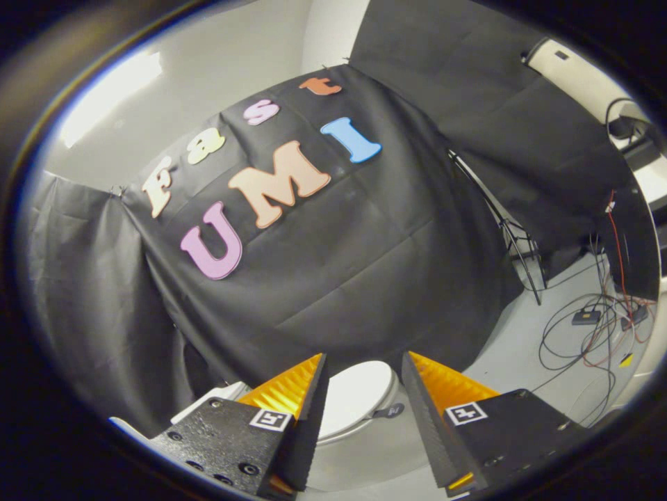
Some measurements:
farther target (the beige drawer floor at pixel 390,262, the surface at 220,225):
not in view
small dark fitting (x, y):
393,411
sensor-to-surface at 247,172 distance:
89.4 cm
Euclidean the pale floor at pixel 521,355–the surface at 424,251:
53.5 cm
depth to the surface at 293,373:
11.1 cm
